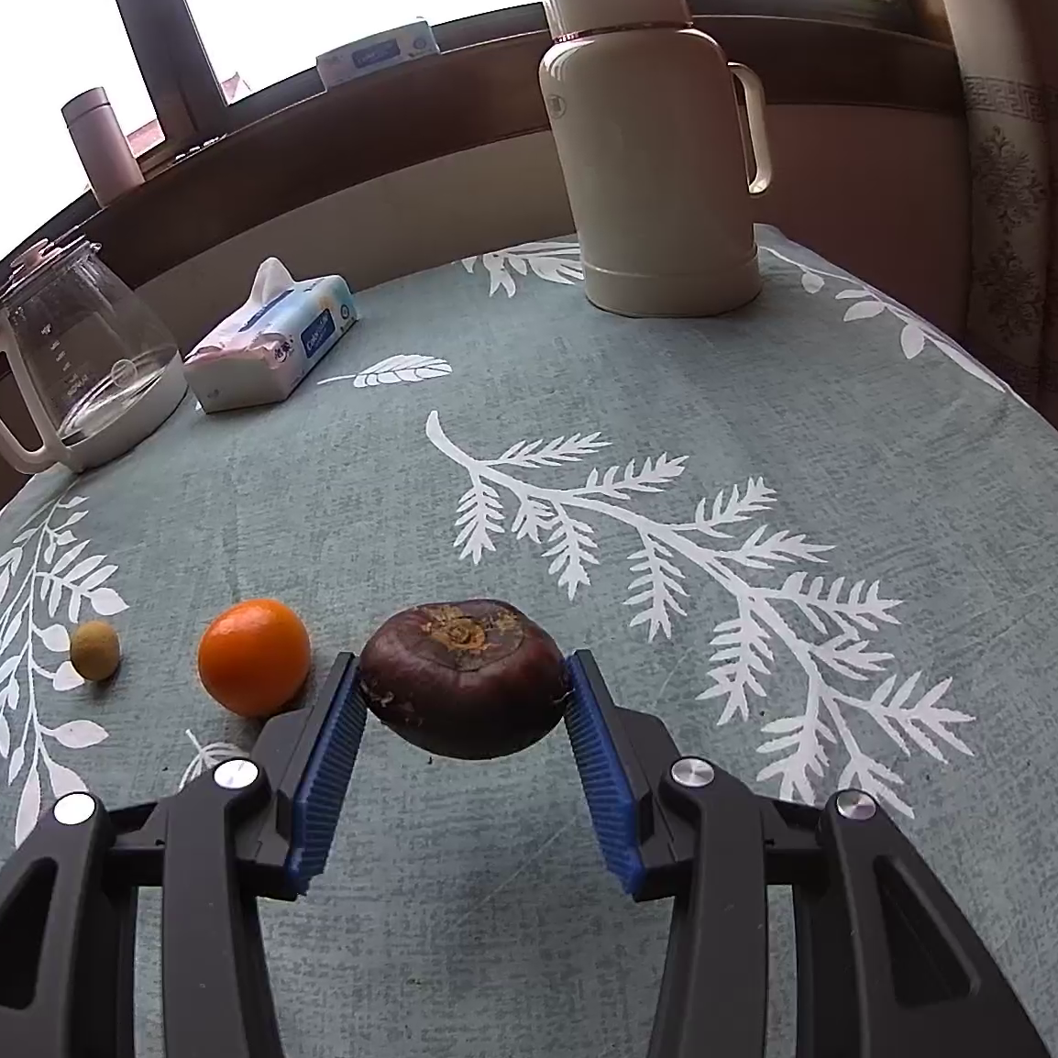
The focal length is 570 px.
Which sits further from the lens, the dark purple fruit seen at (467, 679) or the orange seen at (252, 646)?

the orange

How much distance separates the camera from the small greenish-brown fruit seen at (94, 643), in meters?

approximately 0.213m

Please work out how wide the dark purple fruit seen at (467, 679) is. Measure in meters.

approximately 0.040m

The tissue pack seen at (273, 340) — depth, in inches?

approximately 14.6in

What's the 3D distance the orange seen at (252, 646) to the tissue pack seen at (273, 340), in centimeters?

approximately 26.8cm

